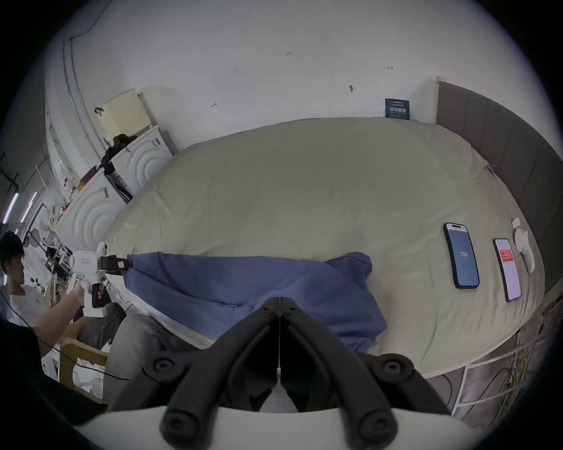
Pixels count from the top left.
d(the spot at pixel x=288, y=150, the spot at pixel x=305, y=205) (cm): 34.4
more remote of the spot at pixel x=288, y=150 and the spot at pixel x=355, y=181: spot at pixel x=288, y=150
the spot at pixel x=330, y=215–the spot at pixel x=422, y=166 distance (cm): 37.9
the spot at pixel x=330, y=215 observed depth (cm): 35.1
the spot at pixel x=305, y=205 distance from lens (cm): 38.9
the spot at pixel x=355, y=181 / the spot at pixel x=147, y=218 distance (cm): 80.2
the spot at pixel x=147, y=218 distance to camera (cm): 56.8
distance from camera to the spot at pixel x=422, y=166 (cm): 38.0
